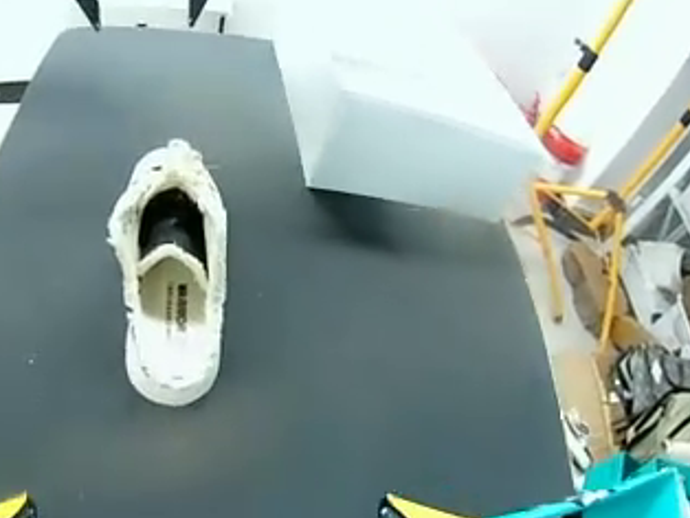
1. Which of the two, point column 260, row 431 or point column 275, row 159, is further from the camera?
point column 275, row 159
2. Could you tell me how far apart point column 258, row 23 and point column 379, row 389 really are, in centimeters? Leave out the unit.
152.1
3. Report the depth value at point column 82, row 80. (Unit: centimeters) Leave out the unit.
55.6
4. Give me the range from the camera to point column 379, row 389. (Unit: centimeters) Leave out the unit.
42.5
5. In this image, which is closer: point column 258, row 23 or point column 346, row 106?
point column 346, row 106
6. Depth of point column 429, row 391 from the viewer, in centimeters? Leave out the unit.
44.6
